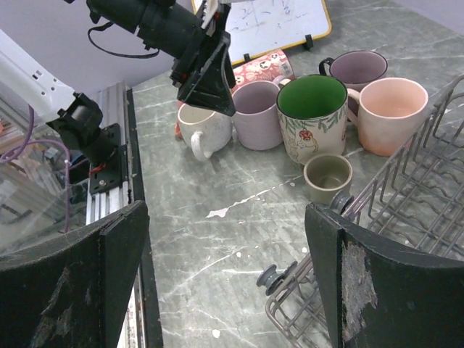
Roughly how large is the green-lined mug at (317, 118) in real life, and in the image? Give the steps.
Real size ≈ 12.4 cm
Opposite edges: (311, 74), (322, 152)
Apparent size = √((322 - 311)² + (152 - 74)²) = 79 px
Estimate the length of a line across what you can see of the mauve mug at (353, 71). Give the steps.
Real size ≈ 11.9 cm
Opposite edges: (319, 71), (386, 71)
Apparent size = 386 - 319 = 67 px
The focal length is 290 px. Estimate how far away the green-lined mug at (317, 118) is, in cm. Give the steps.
Depth = focal length · real size / apparent size = 290 · 12.4 / 79 = 45.5 cm
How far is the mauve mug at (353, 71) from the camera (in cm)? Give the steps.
Depth = focal length · real size / apparent size = 290 · 11.9 / 67 = 51.5 cm
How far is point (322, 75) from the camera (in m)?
0.438
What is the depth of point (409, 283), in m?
0.064
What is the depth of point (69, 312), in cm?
8.3
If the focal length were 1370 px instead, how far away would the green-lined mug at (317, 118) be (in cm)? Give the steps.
Depth = focal length · real size / apparent size = 1370 · 12.4 / 79 = 215.0 cm
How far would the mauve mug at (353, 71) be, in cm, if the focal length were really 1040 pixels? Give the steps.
Depth = focal length · real size / apparent size = 1040 · 11.9 / 67 = 184.7 cm
